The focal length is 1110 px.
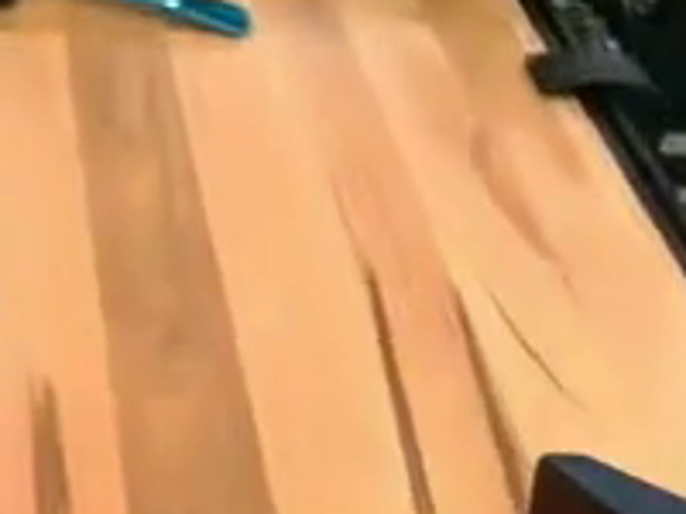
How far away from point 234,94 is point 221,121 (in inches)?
0.77

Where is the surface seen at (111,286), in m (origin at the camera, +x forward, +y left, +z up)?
(0.377, 0.081, -0.010)

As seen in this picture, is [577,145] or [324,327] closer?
[324,327]

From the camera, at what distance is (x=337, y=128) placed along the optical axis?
1.548ft

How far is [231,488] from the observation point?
0.331m

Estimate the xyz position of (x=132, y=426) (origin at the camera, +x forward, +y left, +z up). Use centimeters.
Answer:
(33.7, 6.6, -5.3)

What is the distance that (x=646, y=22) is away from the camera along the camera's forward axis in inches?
25.63

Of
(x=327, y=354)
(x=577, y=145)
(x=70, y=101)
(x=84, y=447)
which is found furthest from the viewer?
(x=577, y=145)

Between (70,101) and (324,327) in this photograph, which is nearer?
(324,327)

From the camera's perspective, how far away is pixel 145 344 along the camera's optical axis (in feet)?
1.190

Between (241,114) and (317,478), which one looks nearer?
(317,478)

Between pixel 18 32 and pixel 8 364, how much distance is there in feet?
0.608

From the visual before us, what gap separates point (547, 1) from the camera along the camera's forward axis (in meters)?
0.588

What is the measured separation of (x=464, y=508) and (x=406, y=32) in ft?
0.861

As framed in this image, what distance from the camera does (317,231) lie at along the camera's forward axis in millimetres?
423

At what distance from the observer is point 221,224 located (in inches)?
16.26

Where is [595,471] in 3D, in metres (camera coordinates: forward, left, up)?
(0.102, -0.022, -0.019)

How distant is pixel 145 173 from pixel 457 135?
14.0 centimetres

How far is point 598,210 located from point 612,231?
1.2 cm

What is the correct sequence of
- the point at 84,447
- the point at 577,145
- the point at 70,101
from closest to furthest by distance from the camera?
the point at 84,447
the point at 70,101
the point at 577,145

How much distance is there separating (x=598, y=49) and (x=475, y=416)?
0.786 feet

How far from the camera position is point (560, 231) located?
18.01 inches

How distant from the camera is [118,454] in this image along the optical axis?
0.328m
